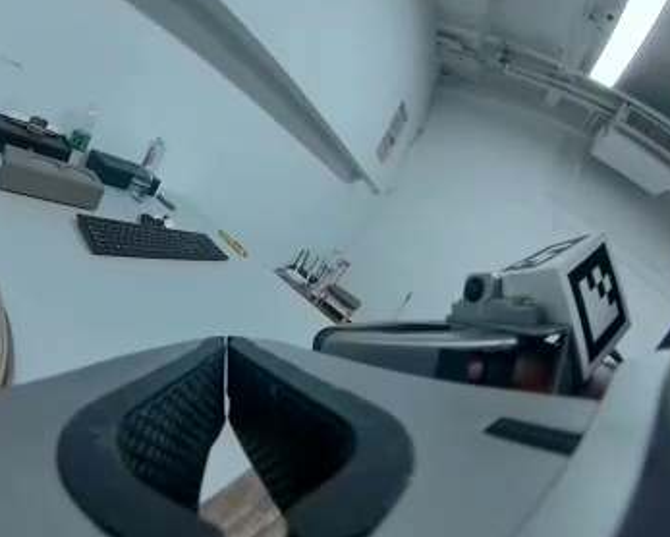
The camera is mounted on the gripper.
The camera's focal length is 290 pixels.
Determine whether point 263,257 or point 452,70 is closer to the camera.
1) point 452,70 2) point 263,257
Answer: 2)
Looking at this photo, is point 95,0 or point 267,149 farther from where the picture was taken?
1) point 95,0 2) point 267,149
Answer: 2)
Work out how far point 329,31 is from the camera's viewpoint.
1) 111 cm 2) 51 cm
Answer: 1)
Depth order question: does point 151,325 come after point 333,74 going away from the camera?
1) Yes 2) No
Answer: 2)
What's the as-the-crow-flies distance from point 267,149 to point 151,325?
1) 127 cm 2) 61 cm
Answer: 1)
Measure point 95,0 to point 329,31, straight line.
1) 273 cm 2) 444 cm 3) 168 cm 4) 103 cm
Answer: 4)
